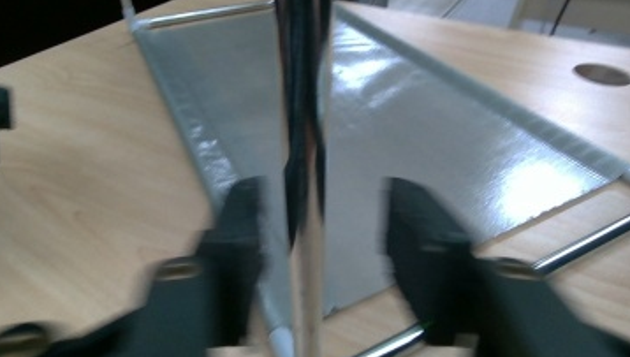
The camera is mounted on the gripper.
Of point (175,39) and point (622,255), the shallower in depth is point (622,255).
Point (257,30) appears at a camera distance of 47.2 centimetres.
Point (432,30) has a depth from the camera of 47.6 centimetres.
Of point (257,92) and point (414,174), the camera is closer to point (414,174).
